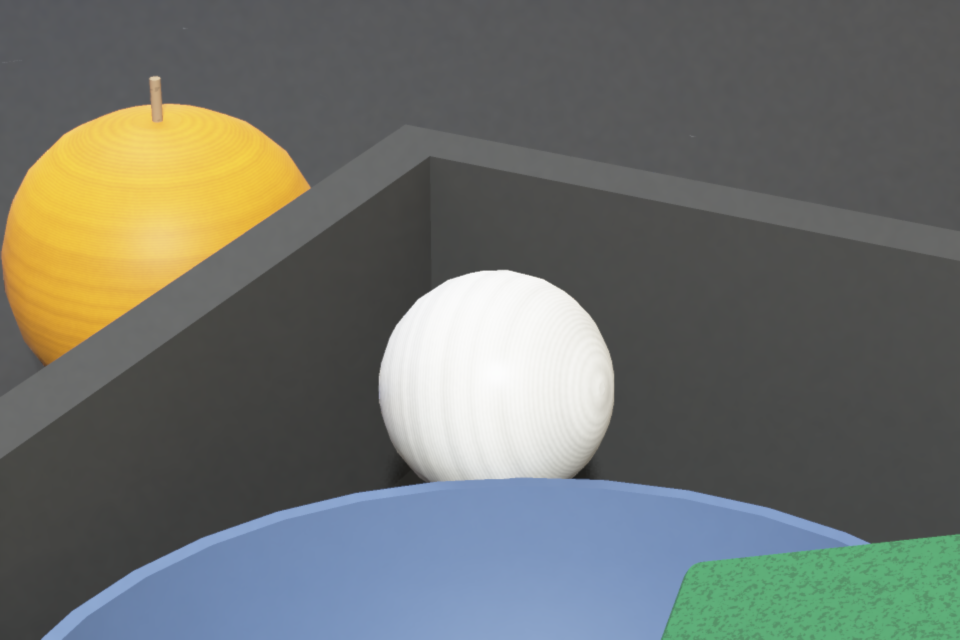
The z-distance from the camera to the surface at <498, 265> is 54.4 cm.
The camera is separated from the ball at <496, 381> by 43.7 cm.
Weighing the surface at <401, 475> against the surface at <649, 635> for camera distance, the nearer is the surface at <649, 635>.
From where the picture was taken, the surface at <180, 458> is about 47.4 cm away.
The surface at <879, 465> sits 51.9 cm from the camera.
In camera coordinates, the surface at <757, 435> has a depth of 53.0 cm.
Measured point to point, the ball at <496, 381> and the surface at <757, 435> are 10.9 cm apart.
